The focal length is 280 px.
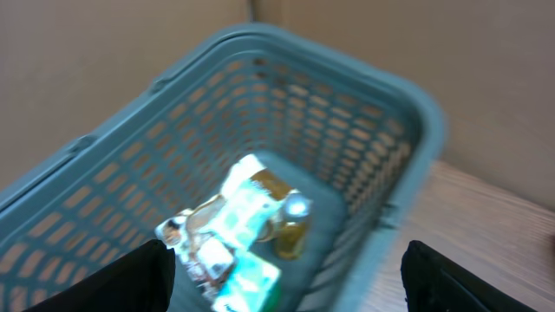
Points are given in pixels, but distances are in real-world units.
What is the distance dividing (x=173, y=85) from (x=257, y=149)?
0.244 m

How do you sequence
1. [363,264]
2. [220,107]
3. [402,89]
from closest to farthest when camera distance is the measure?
[363,264]
[402,89]
[220,107]

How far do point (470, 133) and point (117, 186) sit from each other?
59.2 cm

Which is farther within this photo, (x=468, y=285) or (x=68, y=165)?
(x=68, y=165)

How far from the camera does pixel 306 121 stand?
17.70 inches

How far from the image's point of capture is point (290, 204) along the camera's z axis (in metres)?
0.333

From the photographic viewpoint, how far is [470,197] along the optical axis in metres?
0.551

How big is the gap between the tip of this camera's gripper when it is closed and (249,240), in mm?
340

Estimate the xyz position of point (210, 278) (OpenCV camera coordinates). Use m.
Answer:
(-0.102, 0.183, 0.421)

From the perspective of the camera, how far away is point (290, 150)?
527mm

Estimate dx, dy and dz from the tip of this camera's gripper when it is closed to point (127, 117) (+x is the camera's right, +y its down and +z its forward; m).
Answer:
(-0.165, -0.077, 0.214)

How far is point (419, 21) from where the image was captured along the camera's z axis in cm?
44.2

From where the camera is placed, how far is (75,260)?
320 millimetres

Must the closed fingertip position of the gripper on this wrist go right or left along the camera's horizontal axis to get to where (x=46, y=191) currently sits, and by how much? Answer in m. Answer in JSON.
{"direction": "left", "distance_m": 0.222}

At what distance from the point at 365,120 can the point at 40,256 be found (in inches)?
15.69

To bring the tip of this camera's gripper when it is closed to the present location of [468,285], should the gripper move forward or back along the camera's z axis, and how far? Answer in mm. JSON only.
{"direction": "back", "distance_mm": 30}

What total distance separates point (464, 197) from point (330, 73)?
15.78 inches

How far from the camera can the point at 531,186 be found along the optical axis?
1.736 feet

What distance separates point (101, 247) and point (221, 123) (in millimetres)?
235

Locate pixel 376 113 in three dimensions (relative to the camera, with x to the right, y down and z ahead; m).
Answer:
(0.124, -0.054, 0.355)

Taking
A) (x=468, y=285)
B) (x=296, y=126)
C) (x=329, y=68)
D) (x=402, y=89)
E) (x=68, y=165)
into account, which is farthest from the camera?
(x=296, y=126)

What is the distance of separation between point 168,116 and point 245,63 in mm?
135

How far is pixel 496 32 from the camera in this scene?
0.393 metres

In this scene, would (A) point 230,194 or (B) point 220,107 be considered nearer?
(B) point 220,107

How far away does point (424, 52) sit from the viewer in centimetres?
47.2

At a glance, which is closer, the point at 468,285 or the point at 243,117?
the point at 468,285

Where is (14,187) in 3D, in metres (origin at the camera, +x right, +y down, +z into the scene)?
(-0.242, 0.028, 0.256)
